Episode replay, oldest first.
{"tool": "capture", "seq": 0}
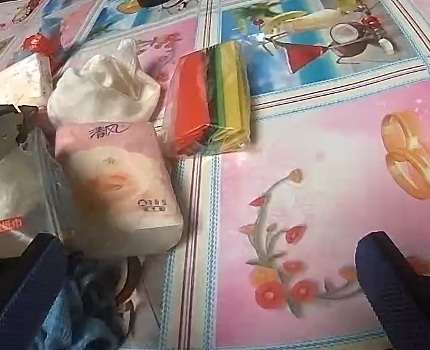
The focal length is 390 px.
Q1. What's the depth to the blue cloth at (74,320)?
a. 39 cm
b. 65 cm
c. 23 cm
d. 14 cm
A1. d

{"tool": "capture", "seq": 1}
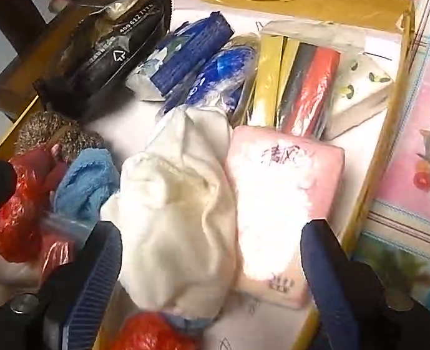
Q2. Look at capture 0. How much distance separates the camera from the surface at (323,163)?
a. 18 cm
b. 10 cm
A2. a

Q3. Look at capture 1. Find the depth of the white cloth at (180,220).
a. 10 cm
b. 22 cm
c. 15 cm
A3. c

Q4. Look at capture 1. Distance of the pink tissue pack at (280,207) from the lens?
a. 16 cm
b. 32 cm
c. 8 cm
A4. a

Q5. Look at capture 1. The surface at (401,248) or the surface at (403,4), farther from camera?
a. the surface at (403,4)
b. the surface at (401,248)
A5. a

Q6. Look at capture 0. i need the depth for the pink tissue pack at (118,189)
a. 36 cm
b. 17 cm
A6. b

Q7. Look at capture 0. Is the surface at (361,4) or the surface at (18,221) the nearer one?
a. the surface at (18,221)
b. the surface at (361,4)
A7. a

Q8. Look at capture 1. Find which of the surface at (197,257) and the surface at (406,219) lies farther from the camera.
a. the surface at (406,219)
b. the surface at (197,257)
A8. a

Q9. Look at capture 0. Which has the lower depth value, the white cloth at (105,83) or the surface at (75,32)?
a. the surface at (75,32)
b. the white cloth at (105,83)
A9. b

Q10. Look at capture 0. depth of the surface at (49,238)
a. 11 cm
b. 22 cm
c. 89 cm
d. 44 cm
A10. a

